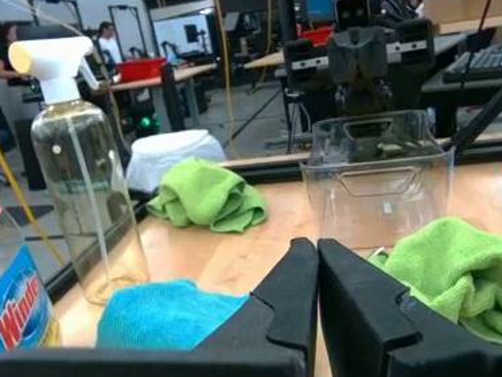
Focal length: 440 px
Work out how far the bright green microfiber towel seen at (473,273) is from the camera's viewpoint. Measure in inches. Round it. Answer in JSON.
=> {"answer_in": 11}
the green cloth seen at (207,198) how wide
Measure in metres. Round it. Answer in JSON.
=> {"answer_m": 0.09}
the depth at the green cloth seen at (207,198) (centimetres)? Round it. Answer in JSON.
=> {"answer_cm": 63}
